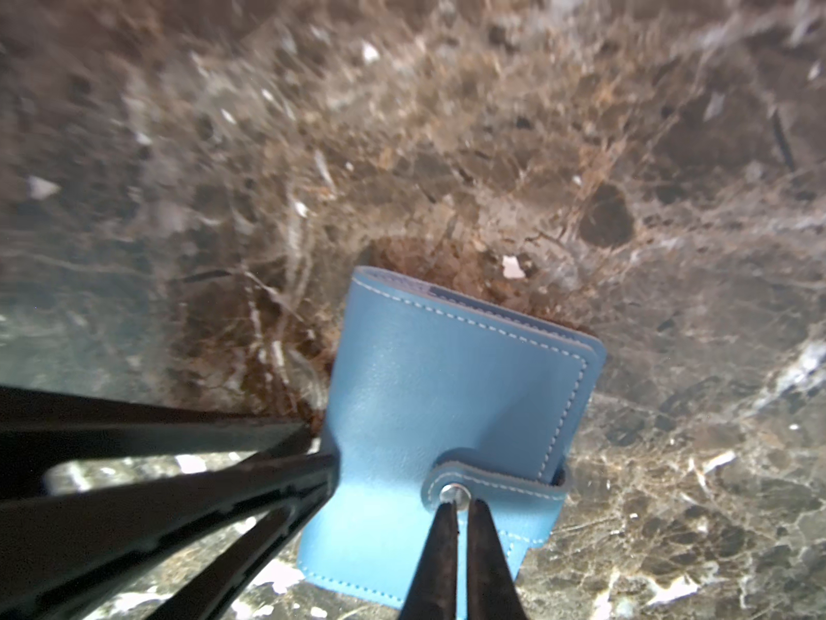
[request] How far must the fingertips go to be at the slate-blue leather bifold card holder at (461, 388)? Answer in cm. No need to be exact. Leave out the unit.
[reply] 3
